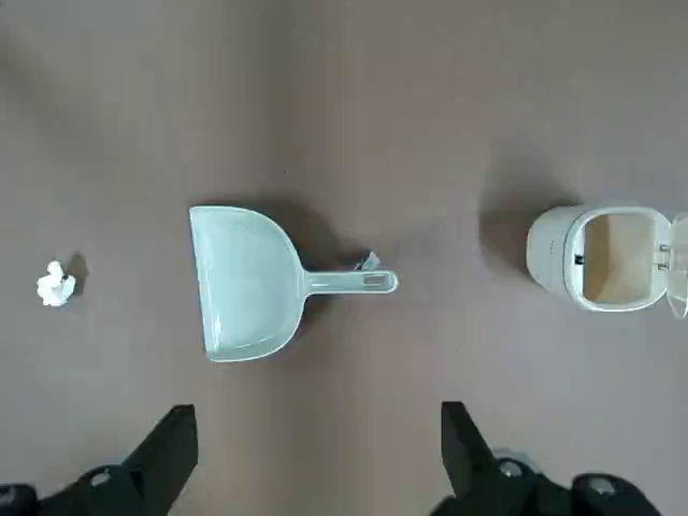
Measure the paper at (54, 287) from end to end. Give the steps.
True size ≈ 5.7 cm
Edges: (43, 304), (64, 273)
Size in the image = sqrt((64 - 43)^2 + (304 - 273)^2) = 37 px
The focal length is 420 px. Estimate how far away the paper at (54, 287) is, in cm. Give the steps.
Distance = focal length * true size / size in the image = 420 * 5.7 / 37 = 64.7 cm
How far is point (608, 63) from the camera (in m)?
0.594
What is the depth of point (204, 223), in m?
0.614
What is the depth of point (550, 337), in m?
0.647
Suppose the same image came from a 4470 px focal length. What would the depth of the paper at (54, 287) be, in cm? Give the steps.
Distance = focal length * true size / size in the image = 4470 * 5.7 / 37 = 688.6 cm
